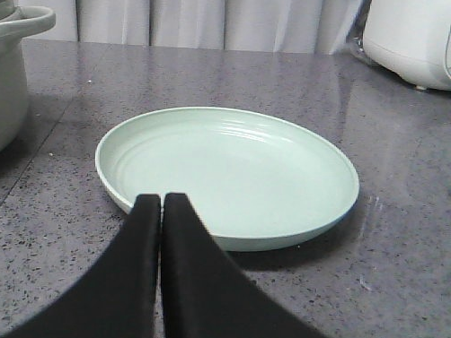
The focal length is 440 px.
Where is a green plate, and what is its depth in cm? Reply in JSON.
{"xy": [236, 175], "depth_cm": 36.4}
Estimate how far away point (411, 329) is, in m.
0.239
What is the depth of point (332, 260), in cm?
28.6
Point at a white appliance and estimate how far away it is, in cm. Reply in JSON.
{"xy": [416, 8], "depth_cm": 56.6}
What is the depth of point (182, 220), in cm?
9.9
